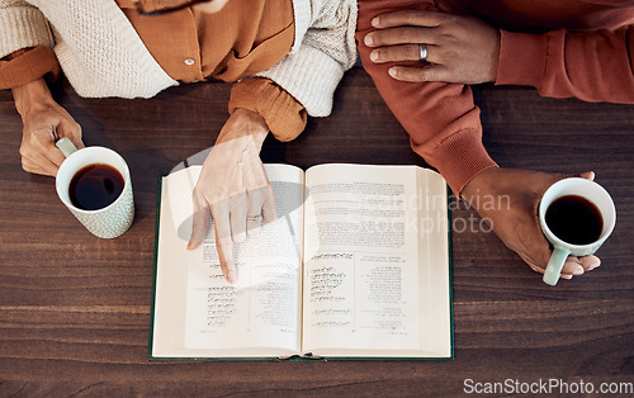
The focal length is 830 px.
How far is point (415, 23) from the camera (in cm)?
95.4
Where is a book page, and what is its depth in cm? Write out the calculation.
Location: (222, 302)
Endpoints: (204, 355), (268, 165)
Size in the image = √((268 − 204)² + (355 − 165)²) = 200 px
True size ≈ 21.8 cm
Distance from the camera = focal length × true size ÷ size in the image = 830 × 21.8 ÷ 200 = 90.5 cm
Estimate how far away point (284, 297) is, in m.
0.905
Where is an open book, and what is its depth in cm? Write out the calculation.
Location: (312, 270)
Endpoints: (155, 293), (449, 250)
Size in the image = √((449 − 155)² + (293 − 250)²) = 297 px
True size ≈ 32.7 cm
Distance from the camera = focal length × true size ÷ size in the image = 830 × 32.7 ÷ 297 = 91.4 cm
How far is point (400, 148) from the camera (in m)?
0.981
